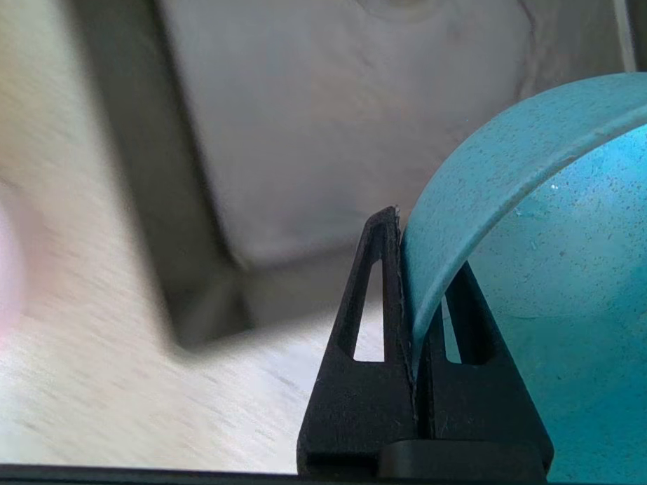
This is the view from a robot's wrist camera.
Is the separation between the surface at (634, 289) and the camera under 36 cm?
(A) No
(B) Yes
(B) Yes
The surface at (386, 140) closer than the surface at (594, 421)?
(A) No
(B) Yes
(A) No
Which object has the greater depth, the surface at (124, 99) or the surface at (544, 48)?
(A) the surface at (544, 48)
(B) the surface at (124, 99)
(A) the surface at (544, 48)
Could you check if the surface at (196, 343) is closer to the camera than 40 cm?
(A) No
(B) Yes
(B) Yes
